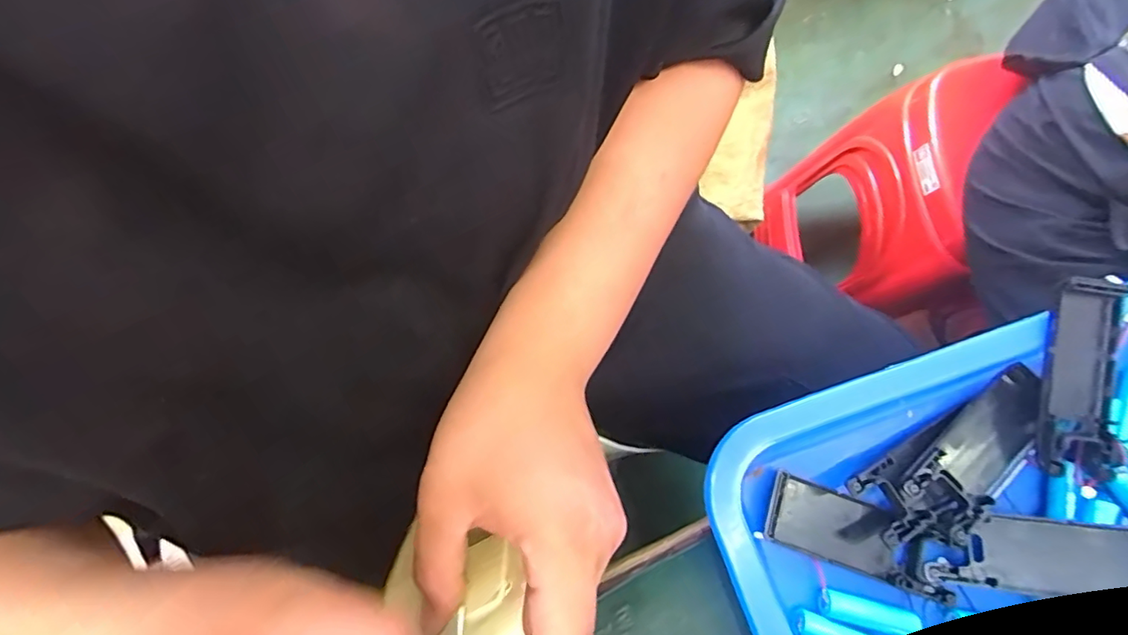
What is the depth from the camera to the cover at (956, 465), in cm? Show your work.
Edge pixels: (851, 490), (1026, 367)
Actual size parallel to the image plane ≈ 11.7 cm
Size in the image = √((1026 − 851)² + (490 − 367)²) = 214 px
Focal length ≈ 540 px
Depth = focal length × actual size ÷ size in the image = 540 × 11.7 ÷ 214 = 29.5 cm
